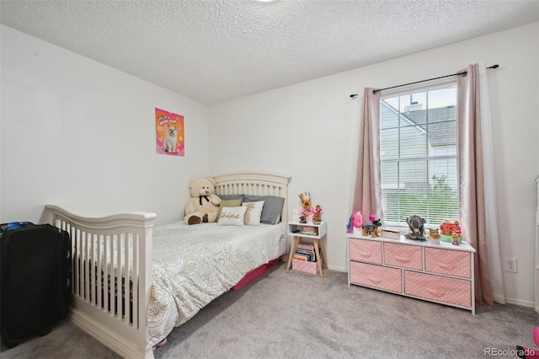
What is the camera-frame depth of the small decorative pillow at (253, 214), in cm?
284.7
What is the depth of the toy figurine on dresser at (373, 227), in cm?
224.2
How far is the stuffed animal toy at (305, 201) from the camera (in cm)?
279.5
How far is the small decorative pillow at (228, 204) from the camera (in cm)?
306.4
